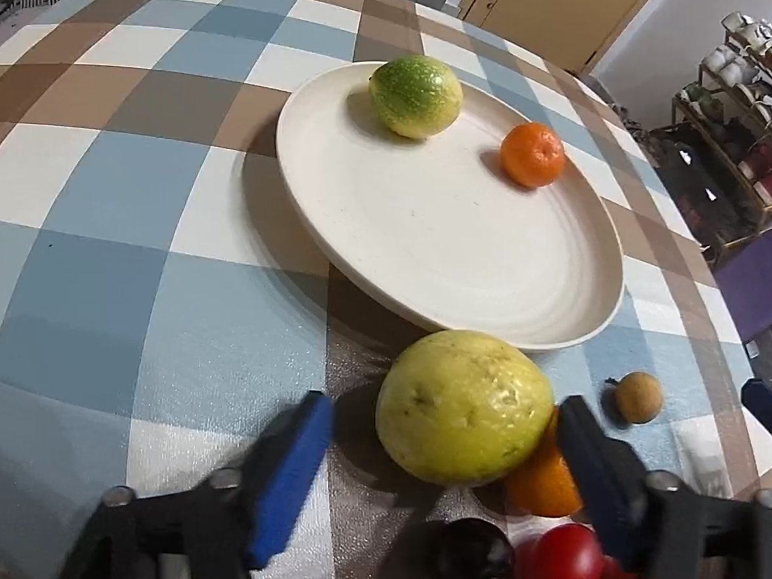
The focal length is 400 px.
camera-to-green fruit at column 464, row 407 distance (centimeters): 9.9
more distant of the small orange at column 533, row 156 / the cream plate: small orange
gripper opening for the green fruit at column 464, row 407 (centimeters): 4.7
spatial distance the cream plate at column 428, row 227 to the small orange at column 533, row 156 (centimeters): 8.9
